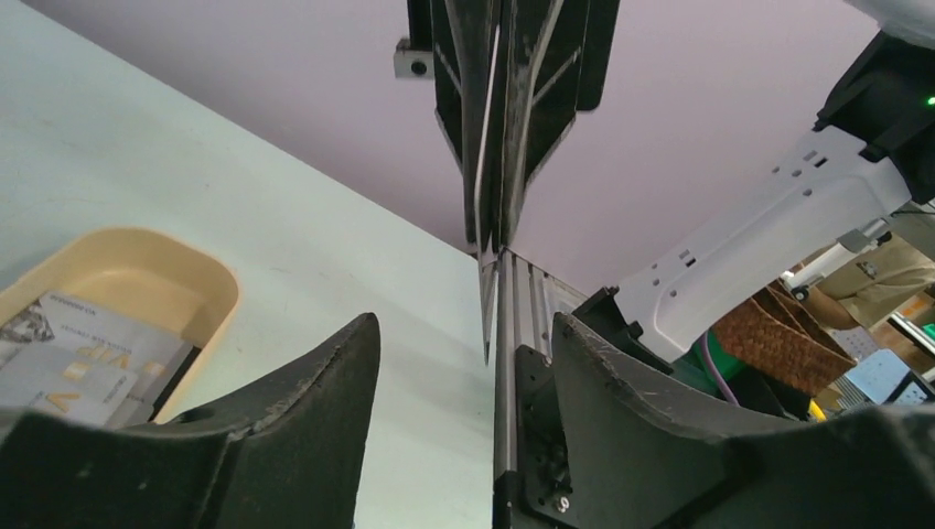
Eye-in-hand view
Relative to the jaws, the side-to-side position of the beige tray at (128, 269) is 9.4 inches to the left.
